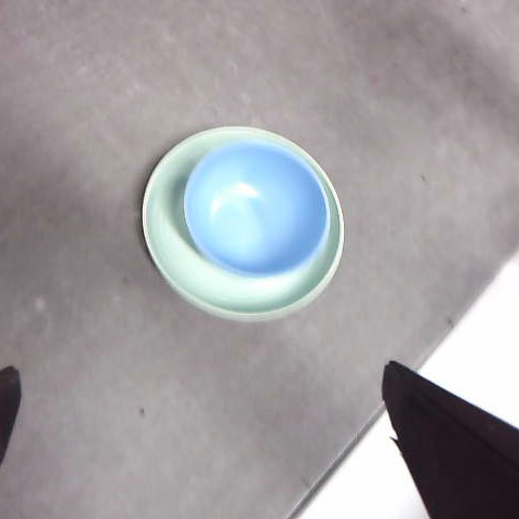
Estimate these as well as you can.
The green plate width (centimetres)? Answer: 20.7 centimeters
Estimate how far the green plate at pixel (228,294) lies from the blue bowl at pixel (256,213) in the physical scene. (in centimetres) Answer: 9.3 centimeters
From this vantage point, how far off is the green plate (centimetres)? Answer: 47.1 centimeters
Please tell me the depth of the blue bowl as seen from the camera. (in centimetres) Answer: 50.4 centimeters
